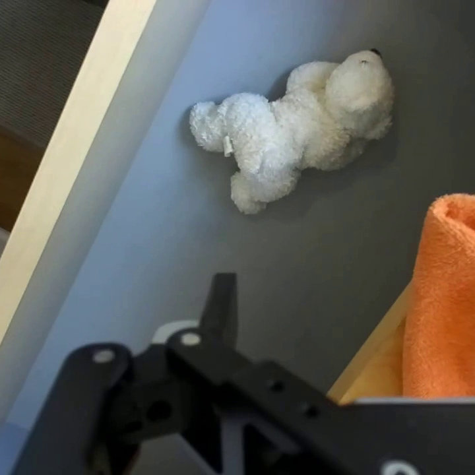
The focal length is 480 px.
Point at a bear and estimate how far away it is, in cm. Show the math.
Position in the image: (303, 128)
Endpoints: (230, 156), (390, 76)
Apparent size = sqrt((390 - 230)**2 + (156 - 76)**2) = 179 px
Physical size ~ 15.8 cm
Distance = focal length * physical size / apparent size = 480 * 15.8 / 179 = 42.4 cm
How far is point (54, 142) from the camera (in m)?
0.326
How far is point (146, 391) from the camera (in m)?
0.111
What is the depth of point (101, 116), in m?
0.322
